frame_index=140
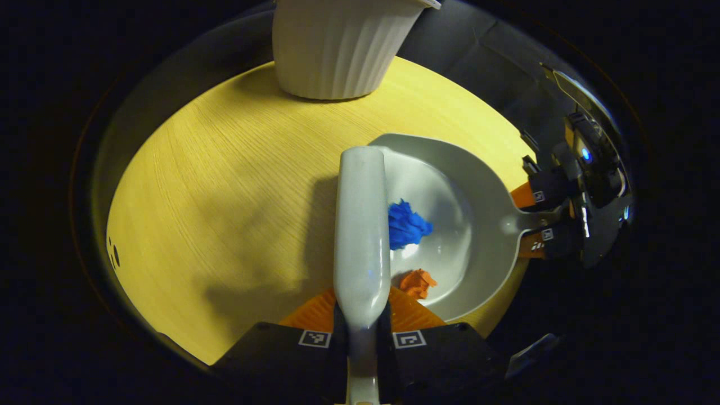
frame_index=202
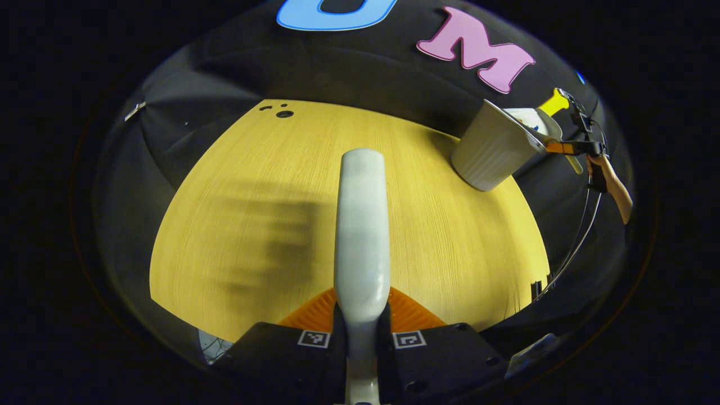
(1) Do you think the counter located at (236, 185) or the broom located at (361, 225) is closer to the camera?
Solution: broom
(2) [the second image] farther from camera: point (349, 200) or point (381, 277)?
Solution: point (349, 200)
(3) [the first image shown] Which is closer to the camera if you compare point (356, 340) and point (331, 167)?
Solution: point (356, 340)
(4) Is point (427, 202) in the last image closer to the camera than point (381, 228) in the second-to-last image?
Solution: No
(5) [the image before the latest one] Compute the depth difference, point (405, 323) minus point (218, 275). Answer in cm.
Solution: -6.0
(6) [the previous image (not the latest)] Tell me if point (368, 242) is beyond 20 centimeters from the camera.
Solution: No
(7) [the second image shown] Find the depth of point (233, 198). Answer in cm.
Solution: 26.1
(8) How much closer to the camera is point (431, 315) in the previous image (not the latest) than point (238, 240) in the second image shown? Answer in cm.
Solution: 14.1
